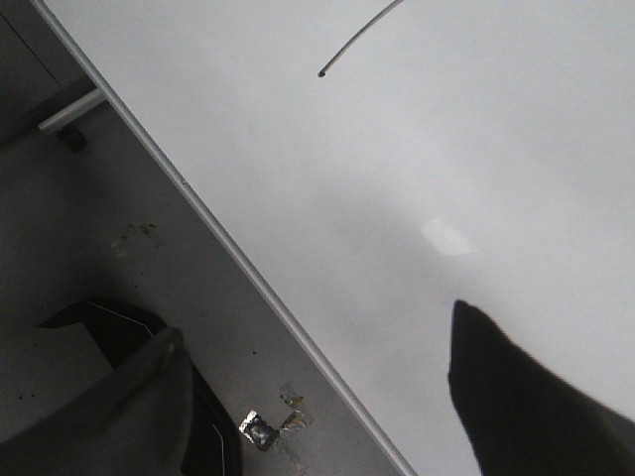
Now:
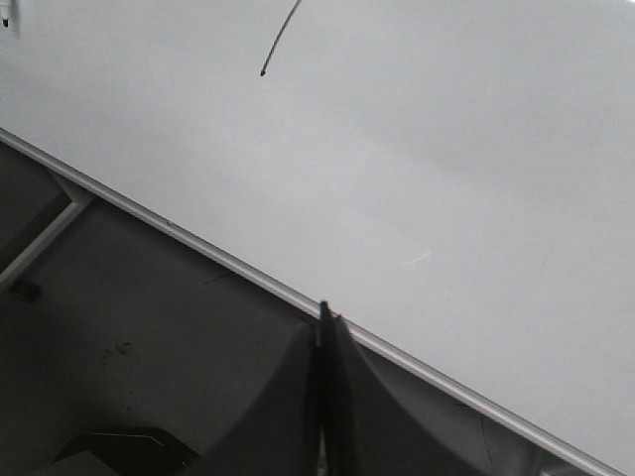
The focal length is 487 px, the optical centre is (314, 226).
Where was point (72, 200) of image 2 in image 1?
hidden
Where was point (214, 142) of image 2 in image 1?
[248, 123]
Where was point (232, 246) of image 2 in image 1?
[240, 236]
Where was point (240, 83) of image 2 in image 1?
[293, 73]
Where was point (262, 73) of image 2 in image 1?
[321, 74]
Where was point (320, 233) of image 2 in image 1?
[333, 274]
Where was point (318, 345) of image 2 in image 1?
on the gripper
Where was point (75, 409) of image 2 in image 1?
[89, 270]
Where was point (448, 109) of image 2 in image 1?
[535, 229]
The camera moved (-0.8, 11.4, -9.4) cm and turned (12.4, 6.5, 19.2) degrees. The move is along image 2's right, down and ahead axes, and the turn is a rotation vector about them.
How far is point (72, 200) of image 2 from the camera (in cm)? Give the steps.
In image 1: hidden, so can't triangulate
Depth ≈ 134.4 cm
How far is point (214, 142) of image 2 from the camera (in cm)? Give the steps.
In image 1: (248, 123)
Lens distortion: small
With the camera's turn undone = (248, 123) rotated by (-12.4, -6.5, -19.2) degrees = (180, 264)
Parallax in y = 264 − 142 = 122 px
Pixels from centre = 264 − 226 = 38 px
Depth = (focal length × move down − pixels from centre × move ahead) / parallax = (487 × 11.4 − 38 × (-9.4)) / 122 = (5551.8 − (-357.2)) / 122 = 5909 / 122 = 48.4 cm
